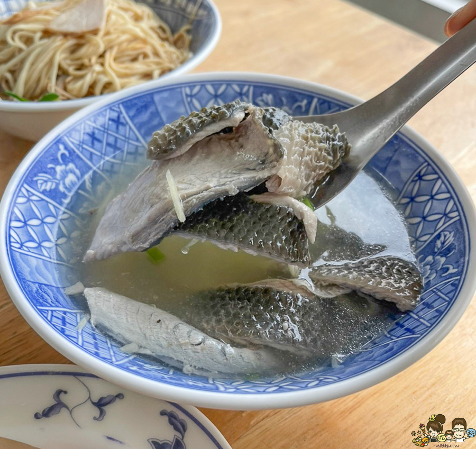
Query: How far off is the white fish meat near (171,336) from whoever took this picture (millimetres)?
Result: 268
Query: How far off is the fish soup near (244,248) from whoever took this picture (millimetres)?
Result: 270
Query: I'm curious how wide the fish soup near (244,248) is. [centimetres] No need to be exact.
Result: 13
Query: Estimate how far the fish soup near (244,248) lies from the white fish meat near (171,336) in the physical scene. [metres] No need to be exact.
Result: 0.04
